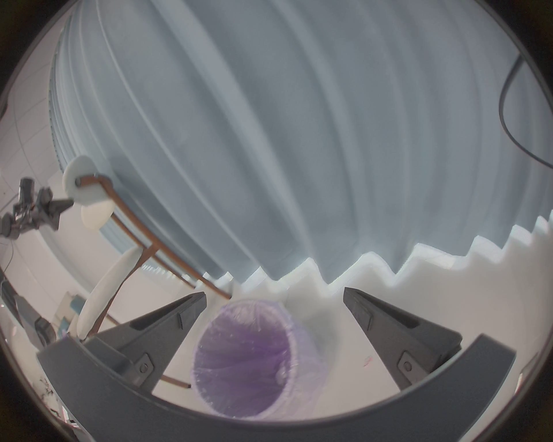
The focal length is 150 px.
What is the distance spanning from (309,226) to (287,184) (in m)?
0.11

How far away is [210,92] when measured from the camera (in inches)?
9.91

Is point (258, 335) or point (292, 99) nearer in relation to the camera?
point (292, 99)

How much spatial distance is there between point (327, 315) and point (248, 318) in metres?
0.27

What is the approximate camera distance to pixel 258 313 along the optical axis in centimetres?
25.9

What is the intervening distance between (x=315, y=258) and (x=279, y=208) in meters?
0.17

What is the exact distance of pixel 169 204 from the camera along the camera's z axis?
0.41m

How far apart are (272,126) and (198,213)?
382mm

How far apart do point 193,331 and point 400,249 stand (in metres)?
0.82

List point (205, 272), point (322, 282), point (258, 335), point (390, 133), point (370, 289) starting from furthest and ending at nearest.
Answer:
1. point (205, 272)
2. point (322, 282)
3. point (370, 289)
4. point (258, 335)
5. point (390, 133)

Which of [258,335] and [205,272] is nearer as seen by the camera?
[258,335]

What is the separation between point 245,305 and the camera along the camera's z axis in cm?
27.7

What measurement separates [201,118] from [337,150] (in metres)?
0.30

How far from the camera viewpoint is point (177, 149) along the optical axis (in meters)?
0.28

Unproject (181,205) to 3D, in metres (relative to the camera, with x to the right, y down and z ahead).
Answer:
(-0.313, -0.054, 0.438)

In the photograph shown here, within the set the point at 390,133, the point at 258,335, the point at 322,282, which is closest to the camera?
the point at 390,133

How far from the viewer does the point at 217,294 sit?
2.029ft

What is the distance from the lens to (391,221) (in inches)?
11.50

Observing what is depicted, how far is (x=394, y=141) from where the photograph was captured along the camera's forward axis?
180mm

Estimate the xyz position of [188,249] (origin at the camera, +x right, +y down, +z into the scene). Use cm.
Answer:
(-40.4, 12.6, 61.4)

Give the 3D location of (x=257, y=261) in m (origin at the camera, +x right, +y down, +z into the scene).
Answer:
(-0.063, 0.134, 0.491)

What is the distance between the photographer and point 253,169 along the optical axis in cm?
36.6

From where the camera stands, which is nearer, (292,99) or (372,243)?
(292,99)
